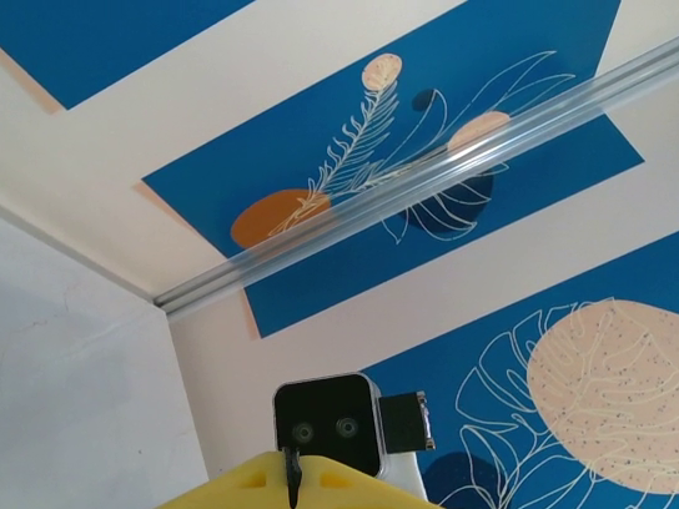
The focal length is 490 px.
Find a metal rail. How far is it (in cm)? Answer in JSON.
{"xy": [412, 187], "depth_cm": 78.8}
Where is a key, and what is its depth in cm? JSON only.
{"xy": [292, 484], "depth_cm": 7.8}
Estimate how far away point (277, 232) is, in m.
0.802
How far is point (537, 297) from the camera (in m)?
0.690
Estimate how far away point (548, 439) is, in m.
0.625
